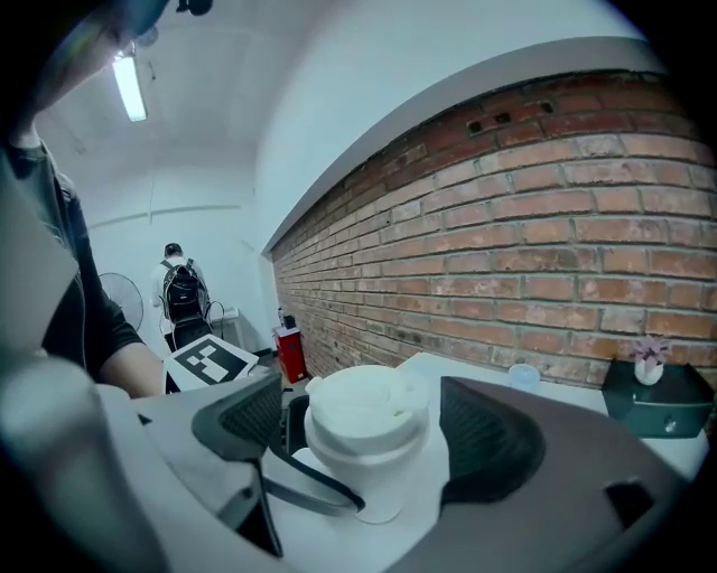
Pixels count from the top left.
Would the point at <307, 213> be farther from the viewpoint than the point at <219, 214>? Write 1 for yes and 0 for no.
0

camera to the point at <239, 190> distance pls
about 1826 mm

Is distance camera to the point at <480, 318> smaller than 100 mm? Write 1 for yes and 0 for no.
0

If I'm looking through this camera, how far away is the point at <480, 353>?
about 369 mm

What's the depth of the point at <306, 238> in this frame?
about 1099 mm

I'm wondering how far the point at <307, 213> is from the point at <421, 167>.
about 825 mm

